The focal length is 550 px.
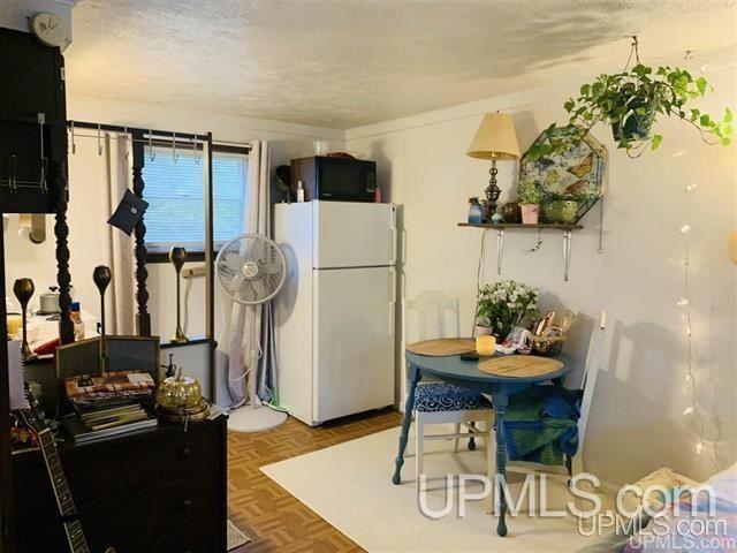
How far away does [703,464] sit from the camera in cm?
255

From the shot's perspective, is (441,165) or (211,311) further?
(441,165)

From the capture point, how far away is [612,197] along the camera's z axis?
2.84m

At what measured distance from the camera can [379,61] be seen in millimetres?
2607

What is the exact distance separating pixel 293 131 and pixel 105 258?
66.7 inches

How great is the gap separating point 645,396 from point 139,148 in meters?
2.99

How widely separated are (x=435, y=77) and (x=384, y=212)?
130cm

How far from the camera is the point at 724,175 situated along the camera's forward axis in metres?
2.44

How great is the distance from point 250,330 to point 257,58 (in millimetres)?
2170

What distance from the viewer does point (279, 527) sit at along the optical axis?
2.64 m

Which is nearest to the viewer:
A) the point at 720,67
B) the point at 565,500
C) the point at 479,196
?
the point at 720,67

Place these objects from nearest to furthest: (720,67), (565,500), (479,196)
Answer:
1. (720,67)
2. (565,500)
3. (479,196)

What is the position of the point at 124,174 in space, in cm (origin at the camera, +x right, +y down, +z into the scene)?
(-157, -66, 354)

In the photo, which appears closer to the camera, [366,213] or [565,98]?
[565,98]

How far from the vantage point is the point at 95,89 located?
10.7ft

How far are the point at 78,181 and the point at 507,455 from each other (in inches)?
119

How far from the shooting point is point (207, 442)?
2078mm

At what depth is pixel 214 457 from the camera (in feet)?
6.88

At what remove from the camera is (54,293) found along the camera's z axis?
3266mm

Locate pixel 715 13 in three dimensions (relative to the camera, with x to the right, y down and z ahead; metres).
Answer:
(1.27, -0.96, 2.00)

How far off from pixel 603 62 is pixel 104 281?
2426mm

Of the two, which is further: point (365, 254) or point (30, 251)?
point (365, 254)

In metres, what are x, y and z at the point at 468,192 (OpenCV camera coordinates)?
(0.66, -0.55, 3.63)
